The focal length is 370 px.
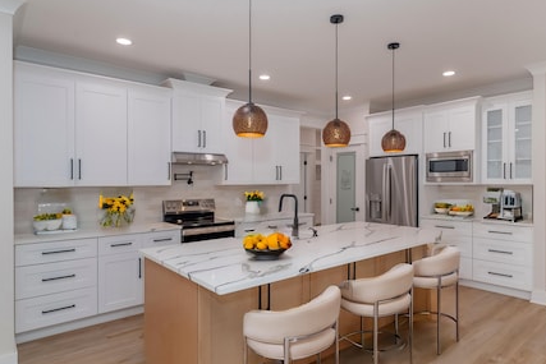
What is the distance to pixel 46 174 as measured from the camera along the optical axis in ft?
12.5

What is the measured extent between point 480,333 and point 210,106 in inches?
155

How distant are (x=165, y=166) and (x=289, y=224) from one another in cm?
186

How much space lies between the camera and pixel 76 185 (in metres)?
3.94

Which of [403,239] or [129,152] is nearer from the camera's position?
[403,239]

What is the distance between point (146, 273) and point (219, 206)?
99.7 inches

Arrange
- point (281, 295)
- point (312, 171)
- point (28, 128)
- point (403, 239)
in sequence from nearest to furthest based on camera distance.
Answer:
point (281, 295) < point (403, 239) < point (28, 128) < point (312, 171)

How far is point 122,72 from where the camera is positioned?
4.60 m

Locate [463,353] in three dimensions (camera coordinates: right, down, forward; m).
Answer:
(1.59, 1.43, 2.85)

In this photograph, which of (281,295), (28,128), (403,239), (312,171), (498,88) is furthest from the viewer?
(312,171)

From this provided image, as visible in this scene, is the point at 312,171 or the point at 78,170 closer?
the point at 78,170

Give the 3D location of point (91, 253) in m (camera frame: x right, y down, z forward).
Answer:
(-1.69, 0.69, 3.75)

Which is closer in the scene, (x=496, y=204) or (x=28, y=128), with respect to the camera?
(x=28, y=128)

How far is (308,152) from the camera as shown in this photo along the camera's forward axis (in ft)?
24.2

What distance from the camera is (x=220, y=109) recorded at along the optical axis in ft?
16.1

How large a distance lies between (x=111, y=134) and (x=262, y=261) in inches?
103

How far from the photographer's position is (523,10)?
267cm

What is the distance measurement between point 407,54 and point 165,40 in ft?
7.68

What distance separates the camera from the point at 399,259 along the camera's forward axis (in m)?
3.40

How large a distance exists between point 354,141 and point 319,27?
3.33 meters

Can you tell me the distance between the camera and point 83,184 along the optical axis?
3.99m

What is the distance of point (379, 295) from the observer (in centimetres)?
239

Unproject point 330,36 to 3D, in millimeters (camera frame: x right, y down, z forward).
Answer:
(530, -1290, 3320)
